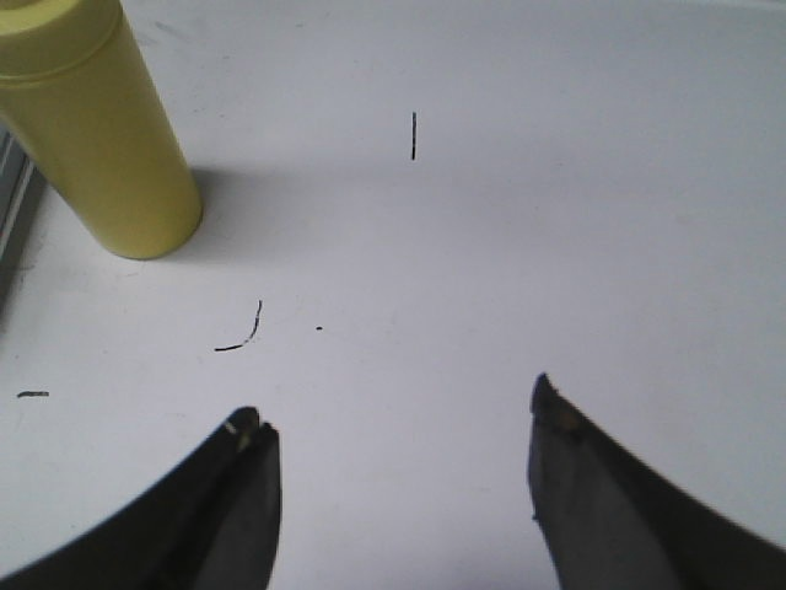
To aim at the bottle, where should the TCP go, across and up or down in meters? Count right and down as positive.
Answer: [-0.12, -0.05]
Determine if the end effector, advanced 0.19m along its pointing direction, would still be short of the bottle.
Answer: no
